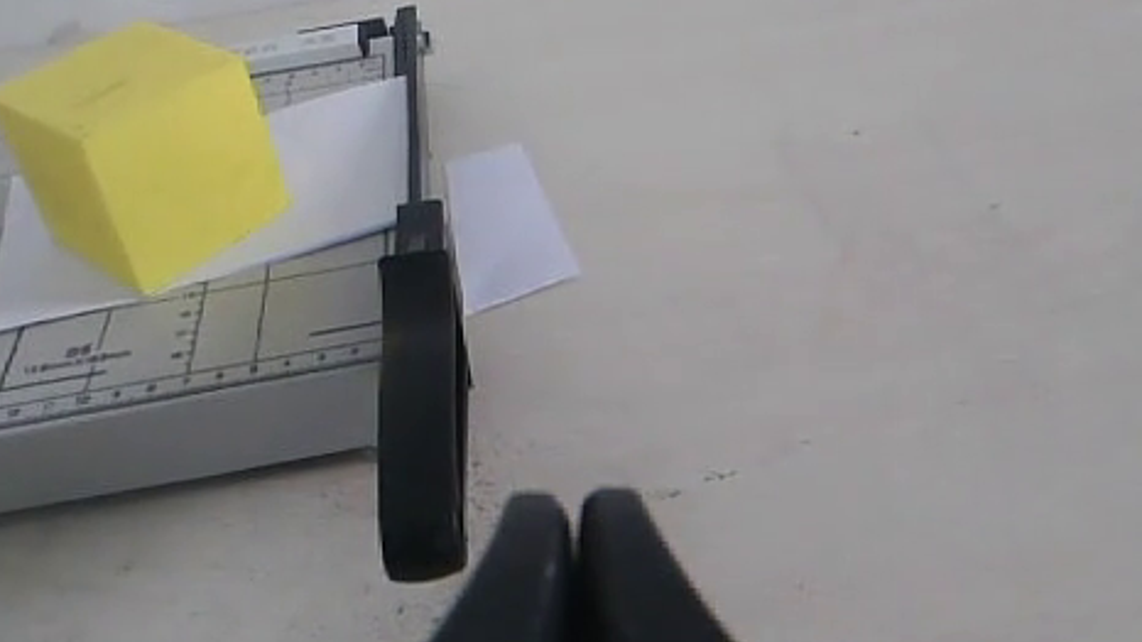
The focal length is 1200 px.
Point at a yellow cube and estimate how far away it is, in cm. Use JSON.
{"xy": [138, 140], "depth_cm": 36.9}
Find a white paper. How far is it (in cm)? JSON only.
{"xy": [341, 140], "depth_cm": 45.7}
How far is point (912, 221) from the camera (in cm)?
43.3
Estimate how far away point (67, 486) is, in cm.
36.2
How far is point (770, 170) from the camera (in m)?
0.47
